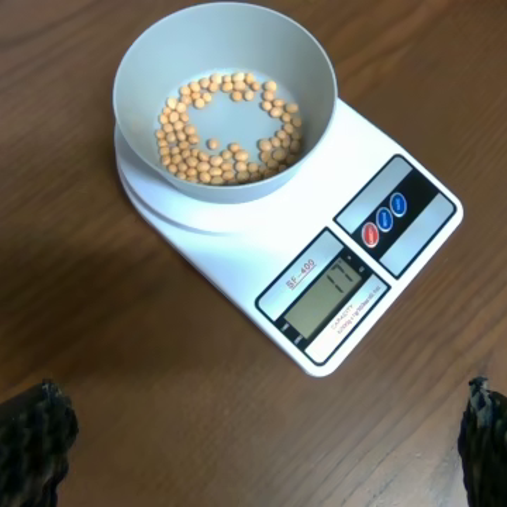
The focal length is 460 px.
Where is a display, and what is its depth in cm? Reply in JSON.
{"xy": [338, 282], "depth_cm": 28.0}
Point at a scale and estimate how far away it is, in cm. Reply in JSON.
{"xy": [313, 254], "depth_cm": 28.2}
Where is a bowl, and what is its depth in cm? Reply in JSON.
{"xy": [226, 37], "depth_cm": 27.8}
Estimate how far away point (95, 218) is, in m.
0.308
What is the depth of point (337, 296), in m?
0.278
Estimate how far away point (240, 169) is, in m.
0.271
